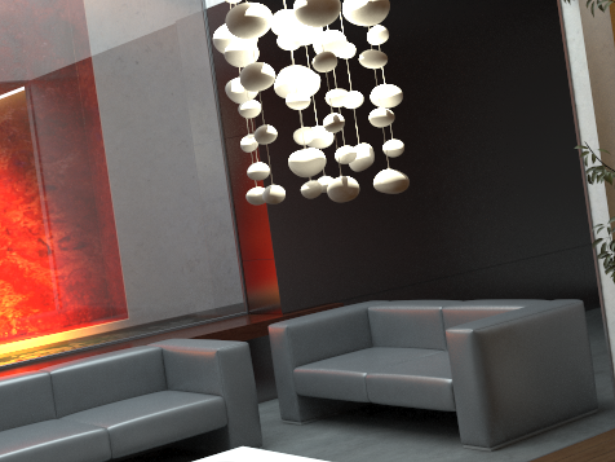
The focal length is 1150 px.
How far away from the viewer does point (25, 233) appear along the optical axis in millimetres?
8024

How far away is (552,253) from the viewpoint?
10454 mm

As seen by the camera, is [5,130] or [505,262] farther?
[505,262]

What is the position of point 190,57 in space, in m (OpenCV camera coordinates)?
(-0.90, -1.34, 8.86)

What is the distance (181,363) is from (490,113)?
419cm

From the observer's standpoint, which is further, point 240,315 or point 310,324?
point 240,315

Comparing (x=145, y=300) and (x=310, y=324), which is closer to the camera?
(x=310, y=324)

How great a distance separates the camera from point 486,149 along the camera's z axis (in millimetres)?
10015

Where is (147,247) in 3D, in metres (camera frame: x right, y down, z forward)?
(-1.18, 0.12, 8.57)

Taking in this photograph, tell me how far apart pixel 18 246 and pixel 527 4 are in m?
5.19

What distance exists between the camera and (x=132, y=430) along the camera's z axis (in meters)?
6.47

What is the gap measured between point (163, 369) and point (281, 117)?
91.8 inches

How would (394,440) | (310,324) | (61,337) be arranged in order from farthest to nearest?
(61,337)
(310,324)
(394,440)

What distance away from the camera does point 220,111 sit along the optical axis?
8.97 meters

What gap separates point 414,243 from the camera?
9466mm

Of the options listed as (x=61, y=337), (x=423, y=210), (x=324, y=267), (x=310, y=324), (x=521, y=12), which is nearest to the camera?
(x=310, y=324)

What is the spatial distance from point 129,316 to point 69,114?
5.01ft

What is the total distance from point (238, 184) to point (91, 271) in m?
1.35

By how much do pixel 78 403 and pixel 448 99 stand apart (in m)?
4.37

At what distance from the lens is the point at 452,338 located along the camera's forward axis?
20.4ft

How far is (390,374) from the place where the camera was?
670 centimetres

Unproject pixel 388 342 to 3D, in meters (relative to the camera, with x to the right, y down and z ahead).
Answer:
(0.55, 0.75, 7.73)

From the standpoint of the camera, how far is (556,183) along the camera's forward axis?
10523 mm
